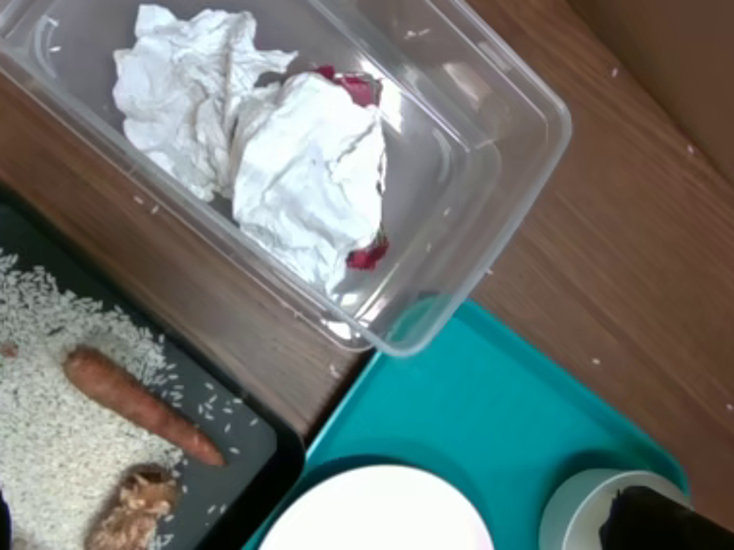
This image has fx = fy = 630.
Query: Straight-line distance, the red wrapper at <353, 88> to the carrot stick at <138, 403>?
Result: 0.242 meters
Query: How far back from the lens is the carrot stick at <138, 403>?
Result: 0.380 meters
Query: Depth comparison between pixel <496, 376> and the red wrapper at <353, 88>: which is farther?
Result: pixel <496, 376>
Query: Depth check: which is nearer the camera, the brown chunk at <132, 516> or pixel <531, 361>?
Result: the brown chunk at <132, 516>
